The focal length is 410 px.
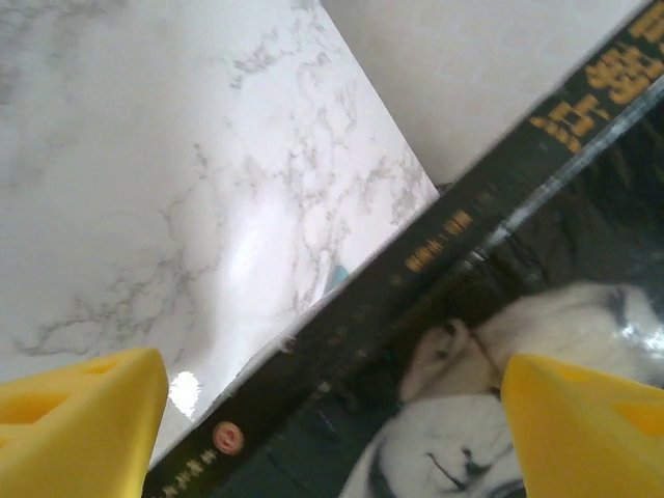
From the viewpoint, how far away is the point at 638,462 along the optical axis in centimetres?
5.5

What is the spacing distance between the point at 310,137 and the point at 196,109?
12.0cm

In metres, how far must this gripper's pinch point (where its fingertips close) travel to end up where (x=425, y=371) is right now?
0.02

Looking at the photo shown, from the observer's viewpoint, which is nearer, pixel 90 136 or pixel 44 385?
pixel 44 385

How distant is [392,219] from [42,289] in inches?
13.72

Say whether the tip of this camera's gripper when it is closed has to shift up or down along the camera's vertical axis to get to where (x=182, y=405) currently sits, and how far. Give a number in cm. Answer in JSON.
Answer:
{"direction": "down", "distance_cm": 5.3}

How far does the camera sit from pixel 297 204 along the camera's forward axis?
0.32 meters

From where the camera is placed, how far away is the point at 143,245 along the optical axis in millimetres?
213

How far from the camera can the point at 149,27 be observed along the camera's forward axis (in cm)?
24.3

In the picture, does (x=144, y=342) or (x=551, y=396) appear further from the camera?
(x=144, y=342)

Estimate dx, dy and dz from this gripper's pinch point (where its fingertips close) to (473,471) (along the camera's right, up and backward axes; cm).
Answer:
(3.9, -3.3, -1.8)

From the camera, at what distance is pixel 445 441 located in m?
0.11

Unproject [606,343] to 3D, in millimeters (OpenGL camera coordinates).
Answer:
(74, -25, -106)

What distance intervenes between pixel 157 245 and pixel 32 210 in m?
0.06

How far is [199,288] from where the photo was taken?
0.23 m

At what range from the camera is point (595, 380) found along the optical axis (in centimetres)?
7.7

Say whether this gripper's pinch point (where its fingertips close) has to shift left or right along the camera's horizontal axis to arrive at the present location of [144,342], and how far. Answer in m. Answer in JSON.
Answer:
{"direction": "left", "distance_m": 0.094}

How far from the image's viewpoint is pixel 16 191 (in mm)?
171

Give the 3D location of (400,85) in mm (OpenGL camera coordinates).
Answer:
(94, 214, -530)

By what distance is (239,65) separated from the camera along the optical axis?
0.30m

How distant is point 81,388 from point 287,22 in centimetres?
37.4

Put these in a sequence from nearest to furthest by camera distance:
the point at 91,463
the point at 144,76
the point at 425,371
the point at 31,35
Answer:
the point at 91,463, the point at 425,371, the point at 31,35, the point at 144,76

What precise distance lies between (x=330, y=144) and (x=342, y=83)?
8.8 centimetres

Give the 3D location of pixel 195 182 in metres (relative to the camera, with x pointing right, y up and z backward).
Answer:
(-0.082, 0.041, -0.248)

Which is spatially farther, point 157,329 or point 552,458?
point 157,329

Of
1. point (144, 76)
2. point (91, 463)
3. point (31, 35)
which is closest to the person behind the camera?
point (91, 463)
